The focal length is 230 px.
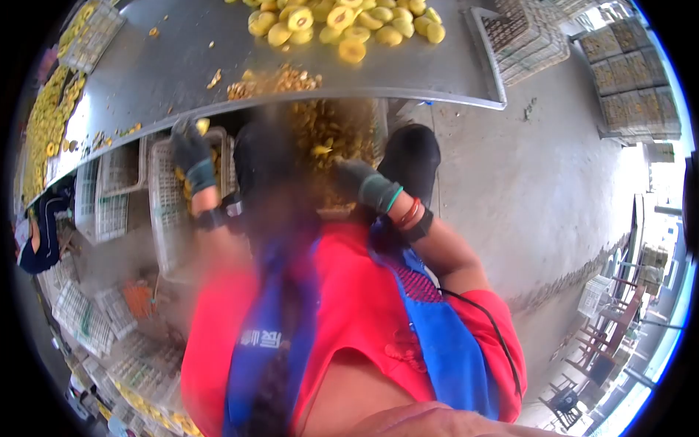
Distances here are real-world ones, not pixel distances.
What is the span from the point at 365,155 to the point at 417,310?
623 millimetres

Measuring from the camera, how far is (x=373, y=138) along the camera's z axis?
749 millimetres

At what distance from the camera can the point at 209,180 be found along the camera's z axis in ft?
1.100

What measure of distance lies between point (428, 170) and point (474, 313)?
323 millimetres

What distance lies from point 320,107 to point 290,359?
0.717 m

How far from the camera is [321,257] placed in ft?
1.048

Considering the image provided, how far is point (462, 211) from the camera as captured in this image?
97.5 centimetres

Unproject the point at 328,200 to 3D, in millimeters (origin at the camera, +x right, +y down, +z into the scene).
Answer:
(-74, -62, 796)

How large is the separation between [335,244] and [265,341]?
0.211 metres

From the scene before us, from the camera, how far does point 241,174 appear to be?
1.480 feet

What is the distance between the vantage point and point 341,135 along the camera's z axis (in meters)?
0.713

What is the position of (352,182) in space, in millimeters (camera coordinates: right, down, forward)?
(5, -62, 393)

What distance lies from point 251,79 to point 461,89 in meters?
0.568

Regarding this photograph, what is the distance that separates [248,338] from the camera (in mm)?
191

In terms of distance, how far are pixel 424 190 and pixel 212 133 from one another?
0.641 meters

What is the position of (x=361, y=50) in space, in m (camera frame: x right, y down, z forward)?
(0.027, -0.410, 0.445)

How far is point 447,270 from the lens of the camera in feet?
1.214

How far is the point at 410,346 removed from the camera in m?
0.210
